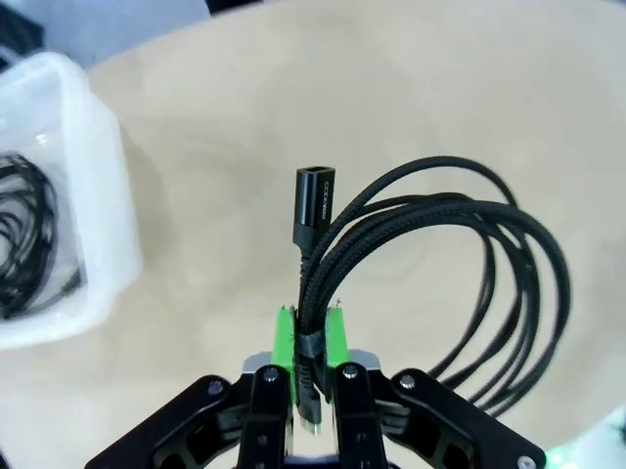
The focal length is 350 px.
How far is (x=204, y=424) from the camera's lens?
0.097 m

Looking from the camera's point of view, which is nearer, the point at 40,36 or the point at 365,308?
the point at 365,308

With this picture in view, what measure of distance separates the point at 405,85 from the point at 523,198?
0.165 metres

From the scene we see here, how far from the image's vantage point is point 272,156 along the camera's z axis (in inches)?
12.23

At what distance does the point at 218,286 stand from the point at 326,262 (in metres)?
0.202

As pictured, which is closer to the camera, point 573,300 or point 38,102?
point 38,102

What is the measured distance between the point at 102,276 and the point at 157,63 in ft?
0.745

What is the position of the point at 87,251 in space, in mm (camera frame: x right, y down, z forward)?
(-146, 7, 200)

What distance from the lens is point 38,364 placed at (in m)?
0.325

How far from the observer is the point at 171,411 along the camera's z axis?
0.094m

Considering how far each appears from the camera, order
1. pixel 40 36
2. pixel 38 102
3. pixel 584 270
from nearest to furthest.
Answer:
1. pixel 38 102
2. pixel 584 270
3. pixel 40 36

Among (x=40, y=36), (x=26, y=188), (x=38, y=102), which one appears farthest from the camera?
(x=40, y=36)

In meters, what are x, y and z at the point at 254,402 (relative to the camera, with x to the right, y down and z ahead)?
(-0.017, 0.048, 0.098)

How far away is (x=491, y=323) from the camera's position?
0.324 meters

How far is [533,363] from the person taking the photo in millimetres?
330

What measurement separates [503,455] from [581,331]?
0.379m

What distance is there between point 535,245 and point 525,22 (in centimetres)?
26.0

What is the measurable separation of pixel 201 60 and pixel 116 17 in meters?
1.322

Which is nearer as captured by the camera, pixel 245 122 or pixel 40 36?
pixel 245 122

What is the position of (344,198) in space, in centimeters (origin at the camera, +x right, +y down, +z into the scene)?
(3.0, -3.8, 31.4)

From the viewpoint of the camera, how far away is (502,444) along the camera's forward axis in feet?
0.245

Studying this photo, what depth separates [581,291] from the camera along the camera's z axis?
32.3cm

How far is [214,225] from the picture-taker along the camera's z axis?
31.5 centimetres
